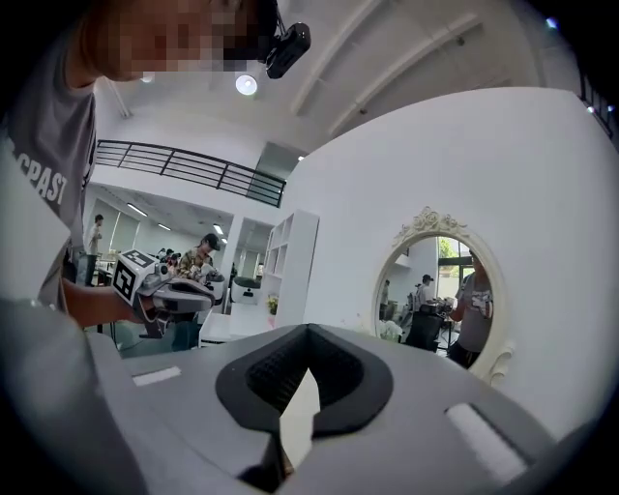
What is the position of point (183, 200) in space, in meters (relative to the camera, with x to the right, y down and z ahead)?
(-2.719, -1.062, 2.469)

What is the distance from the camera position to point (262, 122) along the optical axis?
351.4 centimetres

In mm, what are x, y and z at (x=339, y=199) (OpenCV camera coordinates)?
(251, -419, 1165)

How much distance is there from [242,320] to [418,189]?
1.721 meters

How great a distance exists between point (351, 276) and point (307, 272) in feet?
1.883

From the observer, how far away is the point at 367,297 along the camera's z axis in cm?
66.8

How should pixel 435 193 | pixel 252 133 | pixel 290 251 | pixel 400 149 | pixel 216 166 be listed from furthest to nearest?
pixel 252 133
pixel 216 166
pixel 290 251
pixel 400 149
pixel 435 193

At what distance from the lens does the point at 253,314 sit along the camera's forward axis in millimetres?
1575

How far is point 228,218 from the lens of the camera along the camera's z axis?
3.491 meters

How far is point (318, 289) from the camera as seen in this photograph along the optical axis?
3.767ft

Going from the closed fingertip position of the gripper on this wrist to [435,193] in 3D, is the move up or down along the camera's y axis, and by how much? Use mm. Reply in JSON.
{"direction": "up", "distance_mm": 290}

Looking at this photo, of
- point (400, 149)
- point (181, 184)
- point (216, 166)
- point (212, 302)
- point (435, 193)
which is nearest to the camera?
point (212, 302)

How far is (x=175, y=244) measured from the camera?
4013 millimetres

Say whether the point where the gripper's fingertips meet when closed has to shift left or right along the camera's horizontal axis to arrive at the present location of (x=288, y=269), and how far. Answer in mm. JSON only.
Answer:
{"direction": "left", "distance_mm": 179}

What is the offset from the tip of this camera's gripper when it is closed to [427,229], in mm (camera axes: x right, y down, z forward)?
(459, -132, 366)

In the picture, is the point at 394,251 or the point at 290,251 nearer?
the point at 394,251

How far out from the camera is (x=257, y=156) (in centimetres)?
362.2

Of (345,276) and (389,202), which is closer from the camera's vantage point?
(389,202)

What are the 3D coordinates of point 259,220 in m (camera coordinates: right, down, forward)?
(-1.166, -0.676, 3.256)

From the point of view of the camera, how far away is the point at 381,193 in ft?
2.521

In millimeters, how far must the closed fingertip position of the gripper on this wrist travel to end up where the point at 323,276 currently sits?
1039

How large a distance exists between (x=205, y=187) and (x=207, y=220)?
51.19 inches

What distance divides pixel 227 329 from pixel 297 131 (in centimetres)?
547.6

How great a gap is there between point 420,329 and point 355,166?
1.174 metres

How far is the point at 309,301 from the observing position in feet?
4.039

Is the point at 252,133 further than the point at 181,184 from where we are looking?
Yes

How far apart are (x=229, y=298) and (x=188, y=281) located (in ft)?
8.083
